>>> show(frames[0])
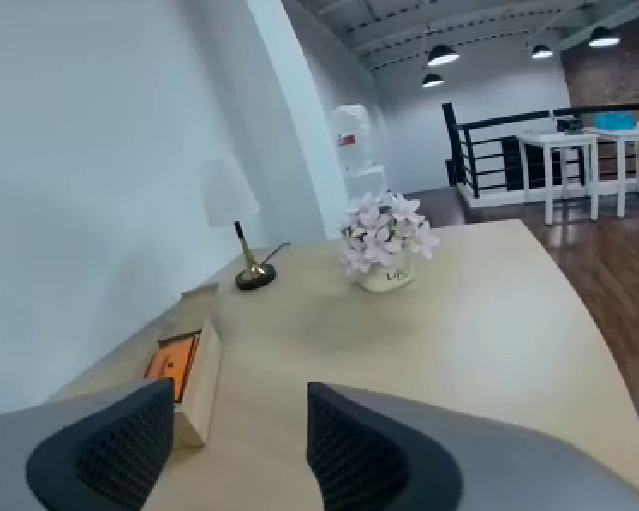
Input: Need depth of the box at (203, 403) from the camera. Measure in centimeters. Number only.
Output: 31.9
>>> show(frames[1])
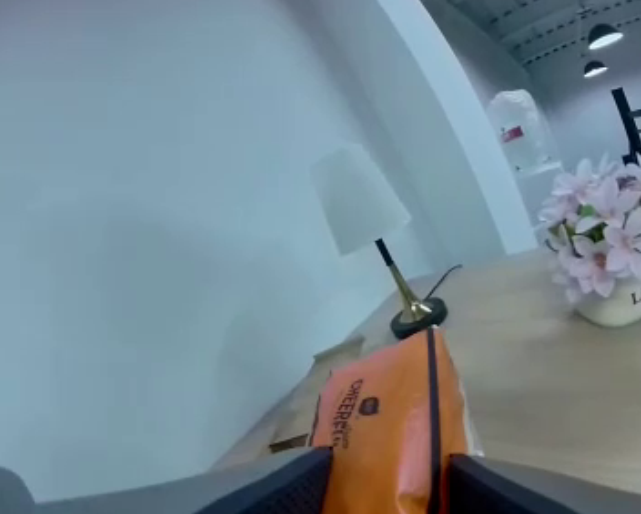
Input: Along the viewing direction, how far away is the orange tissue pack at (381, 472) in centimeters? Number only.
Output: 8.1
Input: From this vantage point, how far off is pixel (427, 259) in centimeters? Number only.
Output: 100.2
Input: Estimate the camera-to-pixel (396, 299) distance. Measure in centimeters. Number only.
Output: 78.1
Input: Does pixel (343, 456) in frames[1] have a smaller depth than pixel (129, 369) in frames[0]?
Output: yes
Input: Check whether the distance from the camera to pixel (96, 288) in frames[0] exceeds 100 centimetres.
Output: no
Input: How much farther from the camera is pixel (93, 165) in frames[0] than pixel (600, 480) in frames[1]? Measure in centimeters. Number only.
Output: 42.3
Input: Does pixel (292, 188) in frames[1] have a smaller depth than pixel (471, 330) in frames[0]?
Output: no
